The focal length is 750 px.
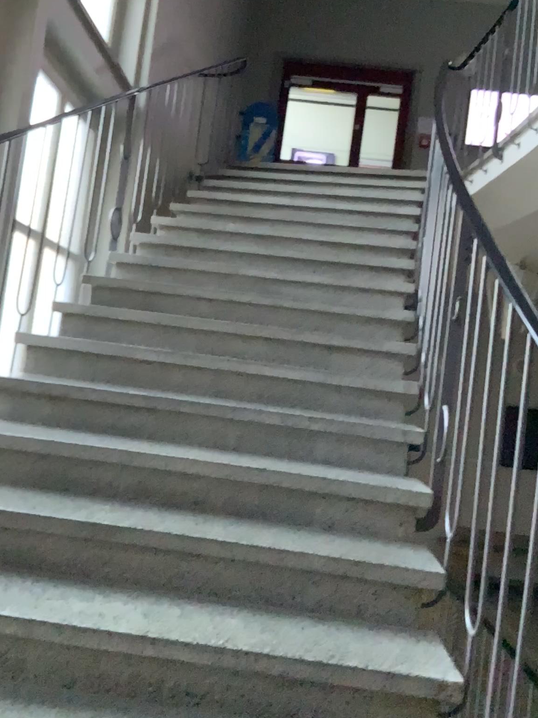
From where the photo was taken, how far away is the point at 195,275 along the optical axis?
385cm

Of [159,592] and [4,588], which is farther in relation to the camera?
[159,592]

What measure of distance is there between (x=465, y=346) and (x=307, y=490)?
66 centimetres

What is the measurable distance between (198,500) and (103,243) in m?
2.02

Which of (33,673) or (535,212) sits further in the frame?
(535,212)

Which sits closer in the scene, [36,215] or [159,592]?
[159,592]

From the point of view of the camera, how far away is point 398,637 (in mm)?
1890

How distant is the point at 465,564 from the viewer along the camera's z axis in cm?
190

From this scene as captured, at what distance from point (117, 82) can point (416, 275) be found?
213 centimetres

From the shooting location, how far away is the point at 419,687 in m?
1.72

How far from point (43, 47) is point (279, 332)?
1883 millimetres

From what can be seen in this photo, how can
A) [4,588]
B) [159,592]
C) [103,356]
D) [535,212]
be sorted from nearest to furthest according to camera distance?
[4,588] → [159,592] → [103,356] → [535,212]

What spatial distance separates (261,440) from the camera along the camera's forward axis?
260 centimetres

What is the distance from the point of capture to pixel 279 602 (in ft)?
6.54

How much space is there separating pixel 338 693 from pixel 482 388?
2.59 feet

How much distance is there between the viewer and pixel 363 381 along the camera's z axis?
9.86 feet

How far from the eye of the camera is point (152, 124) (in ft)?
15.3

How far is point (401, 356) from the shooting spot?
3.22 metres

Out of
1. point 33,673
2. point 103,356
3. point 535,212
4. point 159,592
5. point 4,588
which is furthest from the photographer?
point 535,212

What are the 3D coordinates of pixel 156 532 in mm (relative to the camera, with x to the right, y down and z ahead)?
(-304, 466, 2053)

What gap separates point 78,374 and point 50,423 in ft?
1.26

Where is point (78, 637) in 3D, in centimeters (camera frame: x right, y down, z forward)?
(-43, 63, 173)

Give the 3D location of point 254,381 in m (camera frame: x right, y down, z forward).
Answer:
(-0.06, 0.09, 2.95)
